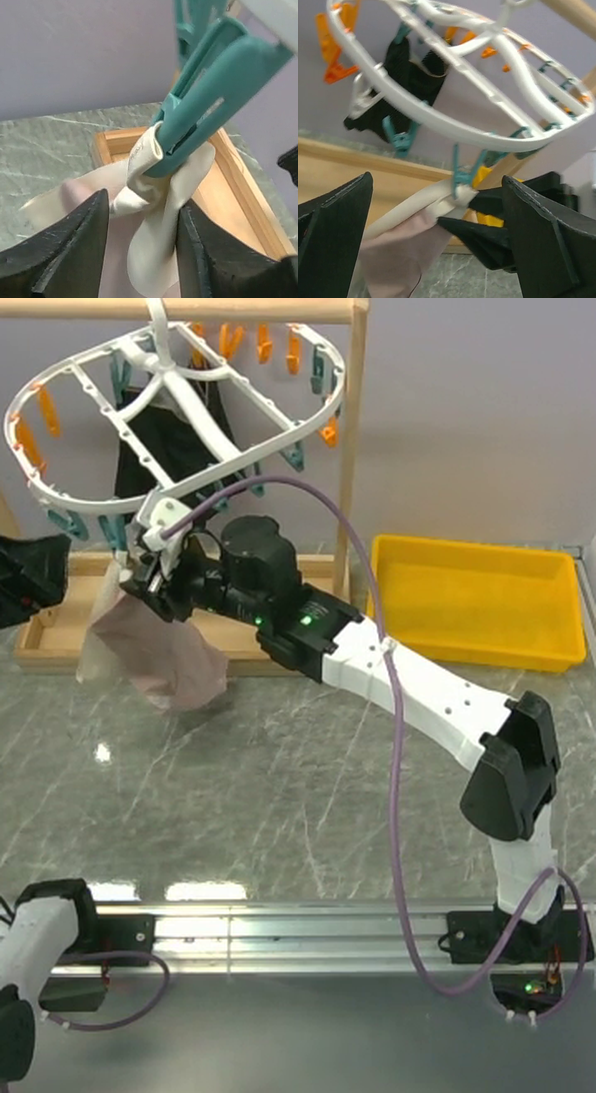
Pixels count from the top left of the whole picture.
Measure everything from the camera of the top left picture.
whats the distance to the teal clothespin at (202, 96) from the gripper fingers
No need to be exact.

~0.06 m.

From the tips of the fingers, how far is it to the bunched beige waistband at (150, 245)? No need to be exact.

~0.02 m.

